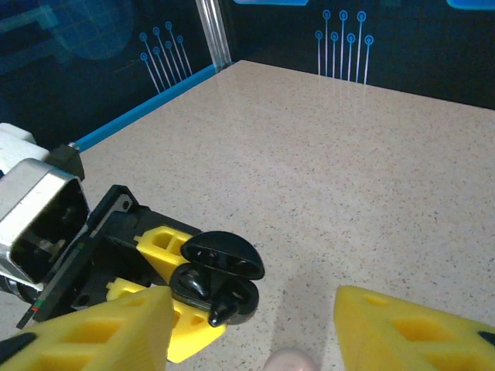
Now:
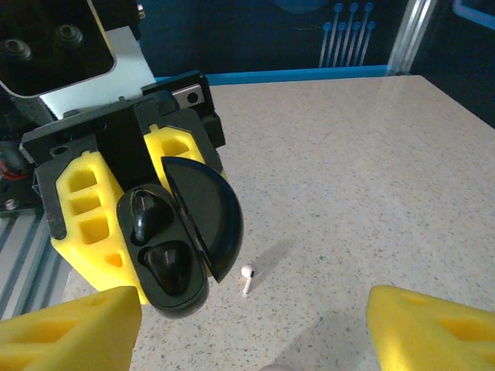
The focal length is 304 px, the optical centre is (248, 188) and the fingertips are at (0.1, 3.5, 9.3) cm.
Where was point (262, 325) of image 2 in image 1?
[244, 332]
